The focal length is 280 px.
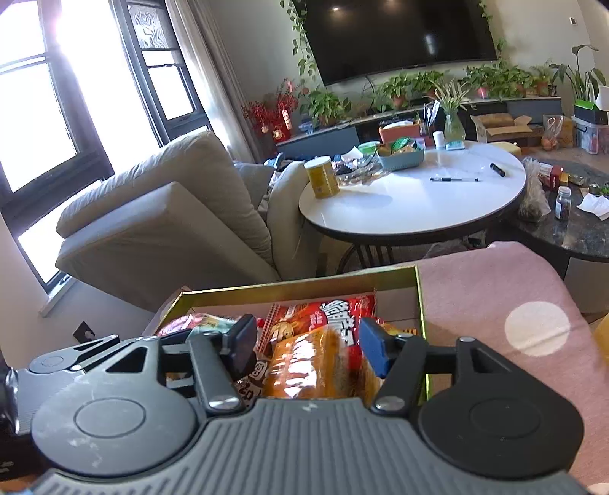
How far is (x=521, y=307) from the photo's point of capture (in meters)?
0.215

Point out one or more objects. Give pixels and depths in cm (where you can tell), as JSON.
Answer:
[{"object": "blurred orange packet", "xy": [306, 366], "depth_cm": 15.6}, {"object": "dark low table", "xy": [571, 225]}, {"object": "red packet", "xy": [335, 310], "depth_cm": 23.3}]

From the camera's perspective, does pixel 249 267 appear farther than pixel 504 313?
Yes

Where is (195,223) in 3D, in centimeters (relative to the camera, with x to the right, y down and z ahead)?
(-20.0, -5.2, 47.7)

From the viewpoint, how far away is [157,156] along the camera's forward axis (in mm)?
498

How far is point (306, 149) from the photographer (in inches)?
85.84

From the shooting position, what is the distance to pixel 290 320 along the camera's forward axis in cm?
24.3

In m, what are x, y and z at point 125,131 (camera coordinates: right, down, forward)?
(-1.083, -0.724, 1.323)

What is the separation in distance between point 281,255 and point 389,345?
26.99 inches

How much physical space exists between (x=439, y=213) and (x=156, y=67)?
2061mm

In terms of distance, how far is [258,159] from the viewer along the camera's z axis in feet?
7.438

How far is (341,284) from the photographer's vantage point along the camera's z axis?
25.7cm

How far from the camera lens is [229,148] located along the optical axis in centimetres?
208.5

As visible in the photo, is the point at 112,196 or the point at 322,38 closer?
the point at 112,196

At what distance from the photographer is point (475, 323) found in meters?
0.228

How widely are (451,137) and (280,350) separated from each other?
105.2cm

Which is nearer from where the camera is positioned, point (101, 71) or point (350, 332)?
point (350, 332)

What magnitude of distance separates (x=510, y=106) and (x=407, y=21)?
106.6 centimetres
